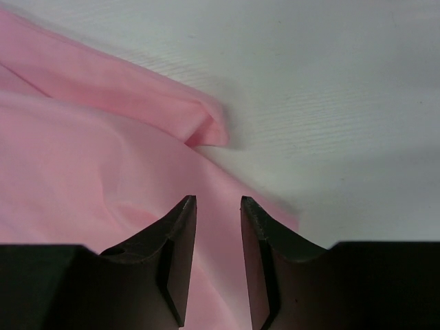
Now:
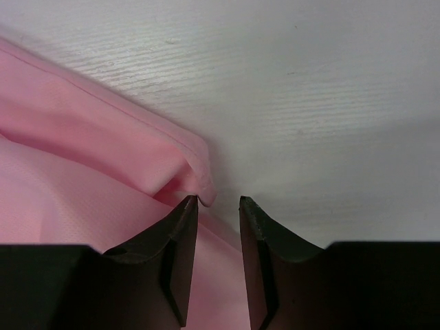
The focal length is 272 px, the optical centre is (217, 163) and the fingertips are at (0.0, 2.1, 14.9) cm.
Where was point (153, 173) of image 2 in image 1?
[183, 126]
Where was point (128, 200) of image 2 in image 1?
[168, 144]
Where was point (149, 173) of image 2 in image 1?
[180, 126]
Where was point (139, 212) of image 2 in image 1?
[175, 154]
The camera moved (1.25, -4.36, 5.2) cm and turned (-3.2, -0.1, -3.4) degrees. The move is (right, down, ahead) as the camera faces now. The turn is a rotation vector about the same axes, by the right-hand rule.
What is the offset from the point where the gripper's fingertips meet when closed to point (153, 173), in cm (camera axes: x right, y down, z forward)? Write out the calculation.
In image 1: (183, 126)
Lens distortion: small
Corrected for the turn = (183, 126) rotated by (3.2, 0.1, 3.4) degrees = (186, 108)
Shift in y = 108 − 173 = -65 px
Pixels from centre = 108 − 163 = -55 px
Depth = (focal length × move down − pixels from centre × move ahead) / shift = (272 × (-4.36) − (-55) × 5.2) / (-65) = (-1185.92 − (-286)) / (-65) = -899.92 / (-65) = 13.8 cm
Right of the camera = (x − centre x) × depth / focal length = (153 − 217) × 13.8 / 272 = -3.2 cm
Down from the camera = (y − centre y) × depth / focal length = (173 − 163) × 13.8 / 272 = 0.5 cm
From the fingertips = (right, down, depth) − fingertips = (-3.2, 0.5, 13.8) − (0.0, 2.1, 14.9) = (-3.2, -1.6, -1.1) cm
Between the fingers? no
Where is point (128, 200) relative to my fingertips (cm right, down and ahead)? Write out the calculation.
In image 1: (168, 144)
Lens distortion: small
Corrected for the turn = (168, 144) rotated by (3.2, 0.1, 3.4) degrees = (170, 126)
Shift in y = 126 − 200 = -74 px
Pixels from centre = 126 − 163 = -37 px
Depth = (focal length × move down − pixels from centre × move ahead) / shift = (272 × (-4.36) − (-37) × 5.2) / (-74) = (-1185.92 − (-192.4)) / (-74) = -993.52 / (-74) = 13.4 cm
Right of the camera = (x − centre x) × depth / focal length = (128 − 217) × 13.4 / 272 = -4.4 cm
Down from the camera = (y − centre y) × depth / focal length = (200 − 163) × 13.4 / 272 = 1.8 cm
From the fingertips = (right, down, depth) − fingertips = (-4.4, 1.8, 13.4) − (0.0, 2.1, 14.9) = (-4.4, -0.3, -1.5) cm
Between the fingers? maybe
